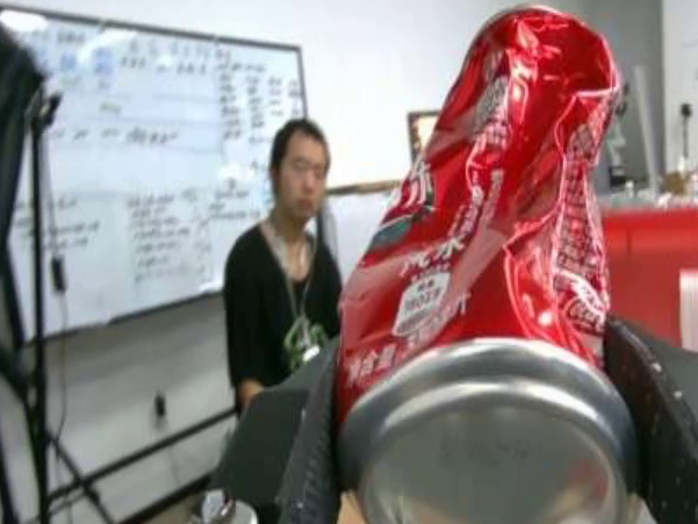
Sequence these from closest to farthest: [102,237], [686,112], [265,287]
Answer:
[265,287] < [102,237] < [686,112]

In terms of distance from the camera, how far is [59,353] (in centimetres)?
241.0

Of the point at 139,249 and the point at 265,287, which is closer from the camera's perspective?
the point at 265,287

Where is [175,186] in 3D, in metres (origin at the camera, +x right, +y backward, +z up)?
(-0.728, -2.582, 0.236)

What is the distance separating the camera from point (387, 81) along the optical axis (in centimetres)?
371.6

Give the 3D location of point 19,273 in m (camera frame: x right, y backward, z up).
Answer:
(-1.160, -2.190, -0.039)

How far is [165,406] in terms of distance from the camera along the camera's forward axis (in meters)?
2.73

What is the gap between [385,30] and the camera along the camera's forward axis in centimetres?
370.6

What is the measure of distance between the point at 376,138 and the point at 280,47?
2.702 ft

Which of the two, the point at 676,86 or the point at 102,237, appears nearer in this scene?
the point at 102,237

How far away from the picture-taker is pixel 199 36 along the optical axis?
2702mm

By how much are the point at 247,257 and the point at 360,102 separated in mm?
1779

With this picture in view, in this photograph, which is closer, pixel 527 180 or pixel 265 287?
pixel 527 180

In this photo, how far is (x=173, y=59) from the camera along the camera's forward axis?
2607 mm

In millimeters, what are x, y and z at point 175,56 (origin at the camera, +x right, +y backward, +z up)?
(-728, -2615, 656)

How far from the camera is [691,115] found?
16.903ft

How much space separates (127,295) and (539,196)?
248.3cm

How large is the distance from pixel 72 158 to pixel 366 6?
194.3 cm

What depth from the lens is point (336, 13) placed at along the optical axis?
3415 millimetres

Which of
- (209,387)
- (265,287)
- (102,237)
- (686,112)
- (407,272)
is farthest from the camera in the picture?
(686,112)

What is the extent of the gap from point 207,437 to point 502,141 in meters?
2.94

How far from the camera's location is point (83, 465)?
246.8cm

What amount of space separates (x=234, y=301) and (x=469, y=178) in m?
1.86
